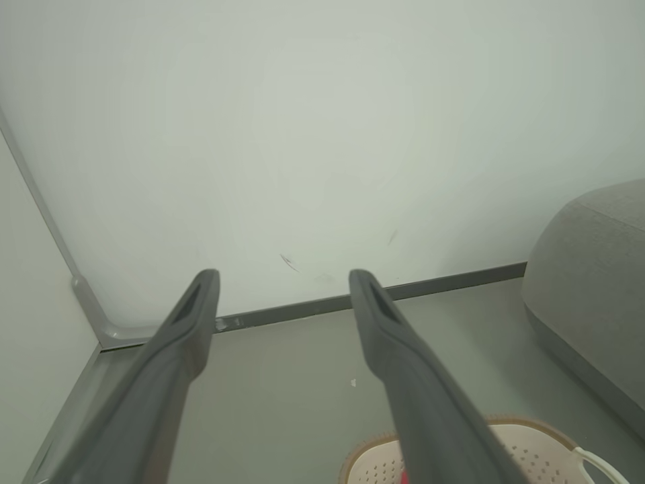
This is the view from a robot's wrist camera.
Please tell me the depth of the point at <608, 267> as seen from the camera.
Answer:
~19.6 inches
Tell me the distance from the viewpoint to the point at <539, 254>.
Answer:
~24.6 inches
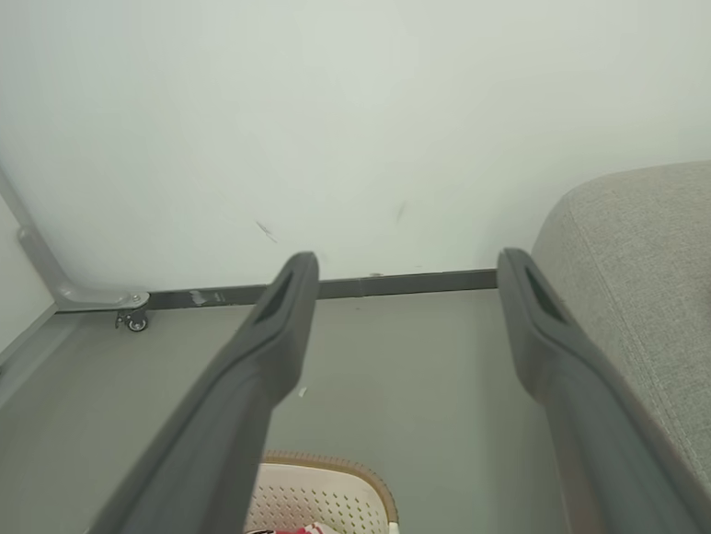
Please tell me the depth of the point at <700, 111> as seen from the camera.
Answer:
~24.3 inches
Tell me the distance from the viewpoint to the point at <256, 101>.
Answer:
~28.2 inches
